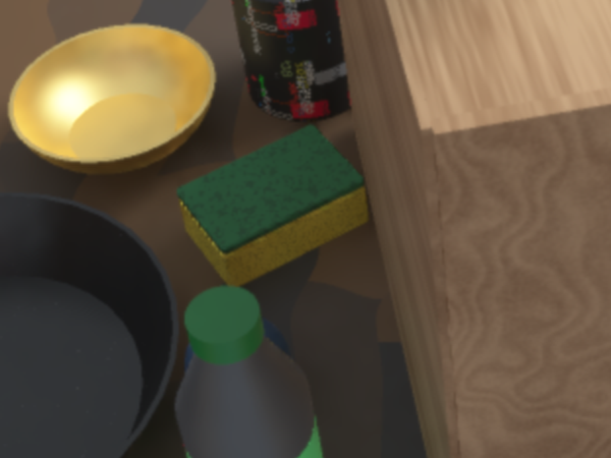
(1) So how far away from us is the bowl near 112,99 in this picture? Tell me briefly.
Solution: Depth: 0.977 m.
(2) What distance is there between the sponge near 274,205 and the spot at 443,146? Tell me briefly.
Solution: Straight line: 0.378 m.
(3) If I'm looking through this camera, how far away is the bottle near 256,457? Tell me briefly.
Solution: Roughly 0.621 m from the viewpoint.
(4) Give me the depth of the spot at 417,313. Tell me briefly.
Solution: Around 0.643 m.
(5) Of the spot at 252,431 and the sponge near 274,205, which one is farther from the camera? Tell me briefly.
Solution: the sponge near 274,205
